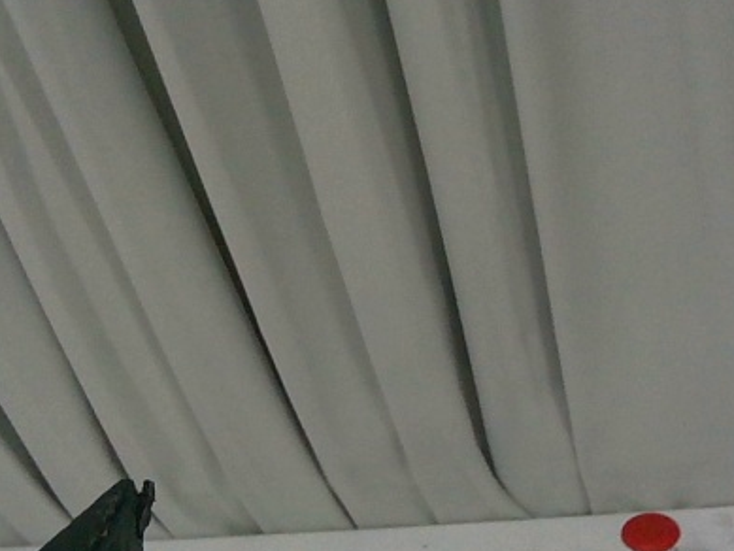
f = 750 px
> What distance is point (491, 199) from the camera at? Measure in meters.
0.524
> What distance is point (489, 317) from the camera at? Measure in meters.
0.562
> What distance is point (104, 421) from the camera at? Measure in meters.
0.741
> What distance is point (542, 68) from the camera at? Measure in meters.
0.476
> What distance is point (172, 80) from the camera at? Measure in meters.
0.549
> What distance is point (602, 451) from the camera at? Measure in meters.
0.596
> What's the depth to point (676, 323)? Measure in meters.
0.522
